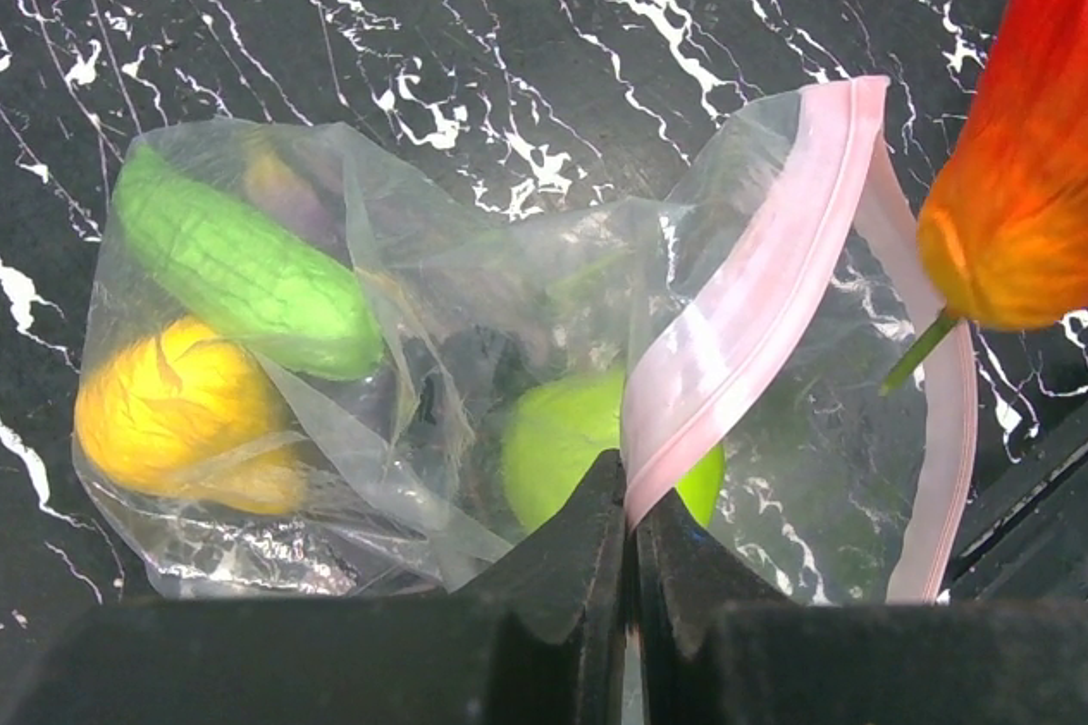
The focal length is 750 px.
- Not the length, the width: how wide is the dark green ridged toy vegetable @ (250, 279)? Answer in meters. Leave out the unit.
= 0.045
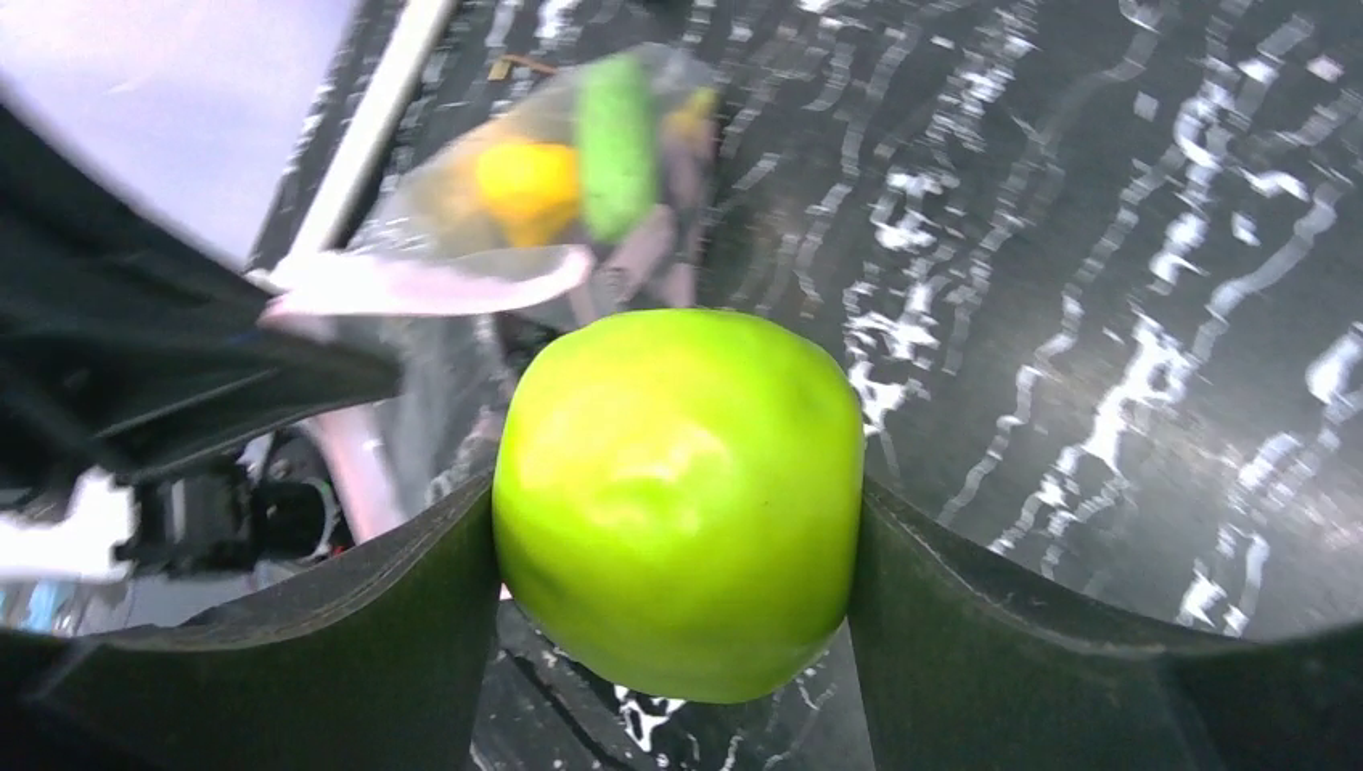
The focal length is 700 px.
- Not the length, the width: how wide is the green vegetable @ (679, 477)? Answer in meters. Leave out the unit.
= 0.064
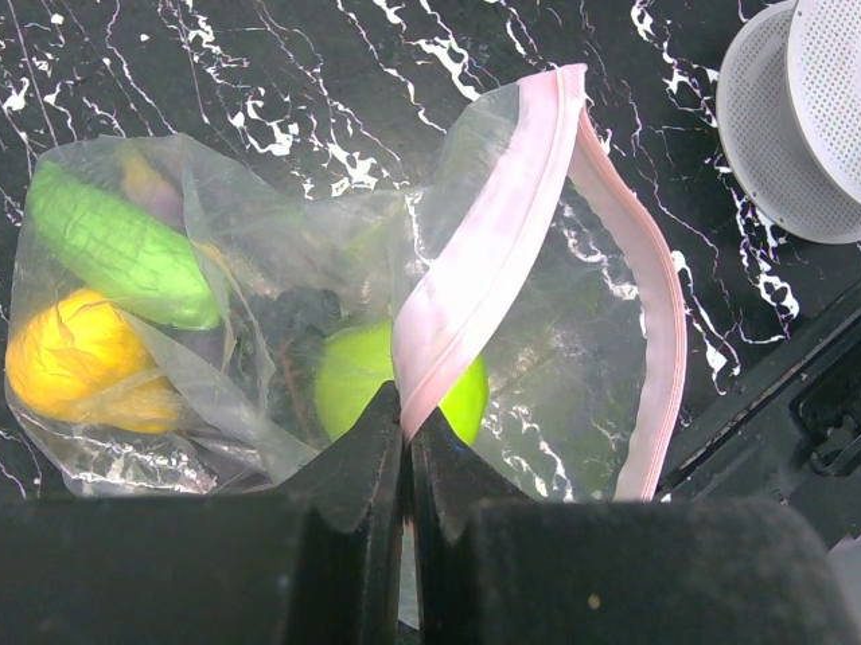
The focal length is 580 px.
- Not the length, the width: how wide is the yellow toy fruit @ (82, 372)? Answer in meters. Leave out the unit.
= 0.061
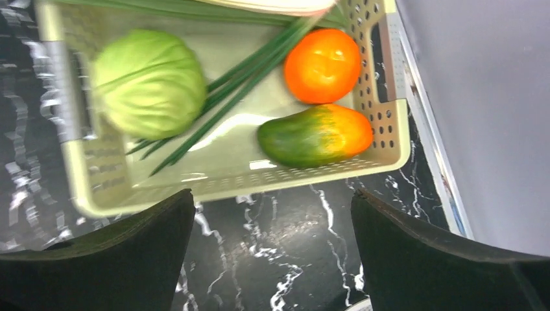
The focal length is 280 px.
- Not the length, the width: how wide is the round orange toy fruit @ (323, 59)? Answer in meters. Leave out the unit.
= 0.078
